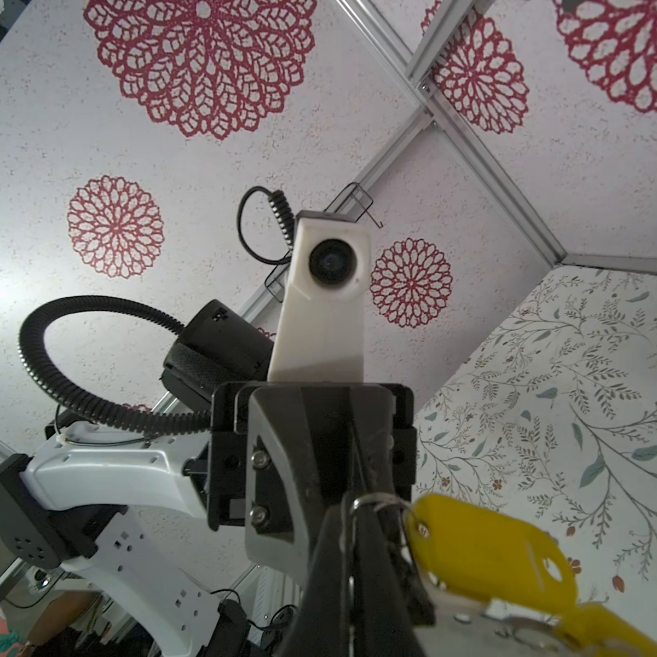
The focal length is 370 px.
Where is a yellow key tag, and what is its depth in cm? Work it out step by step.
Pixel: (485, 553)
Opposite edges: (407, 532), (575, 584)
Size in the image = √((575 - 407)² + (584 - 532)²) = 176 px
Physical size ≈ 4.7 cm
Depth = focal length × physical size / size in the image = 370 × 4.7 / 176 = 9.9 cm
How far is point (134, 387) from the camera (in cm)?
72.9
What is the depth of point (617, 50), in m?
0.367
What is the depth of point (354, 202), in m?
0.678
